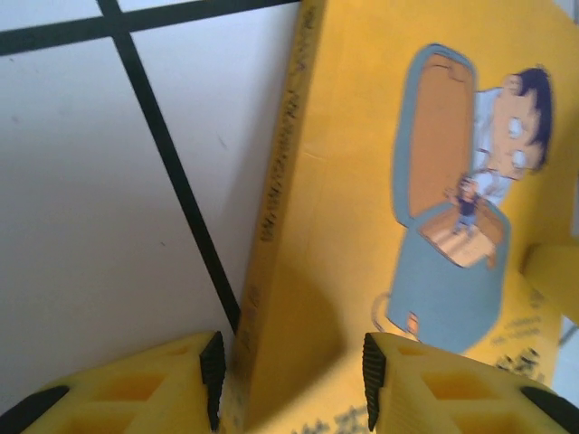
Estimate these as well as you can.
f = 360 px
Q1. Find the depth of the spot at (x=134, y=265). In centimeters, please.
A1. 8.1 centimeters

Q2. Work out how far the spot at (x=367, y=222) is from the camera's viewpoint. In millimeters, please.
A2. 99 millimeters

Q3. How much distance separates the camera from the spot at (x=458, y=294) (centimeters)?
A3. 12.4 centimeters

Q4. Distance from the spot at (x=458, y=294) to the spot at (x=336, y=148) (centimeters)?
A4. 7.2 centimeters

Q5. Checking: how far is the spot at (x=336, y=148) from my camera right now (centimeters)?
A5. 9.0 centimeters

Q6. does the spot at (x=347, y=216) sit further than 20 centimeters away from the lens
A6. Nope

